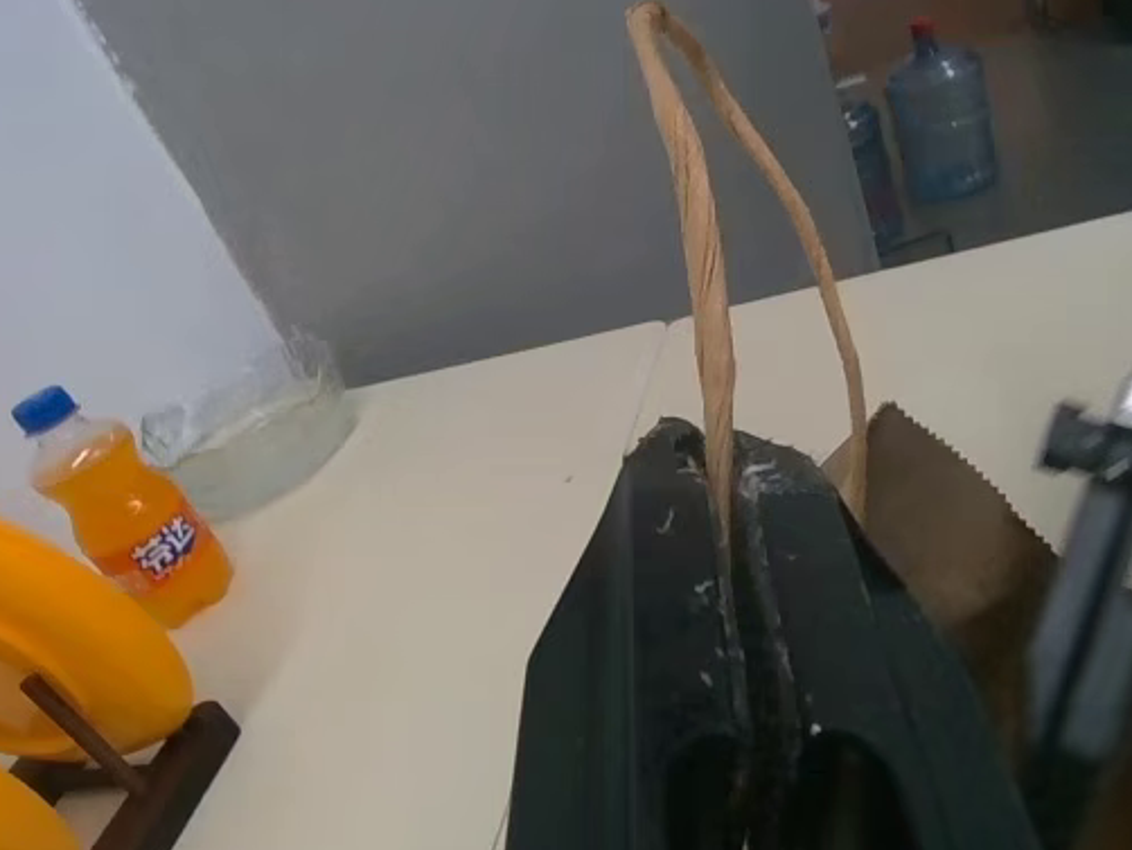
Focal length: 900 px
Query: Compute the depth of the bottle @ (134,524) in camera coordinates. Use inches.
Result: around 19.1 in
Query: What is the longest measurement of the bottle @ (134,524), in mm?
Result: around 149 mm
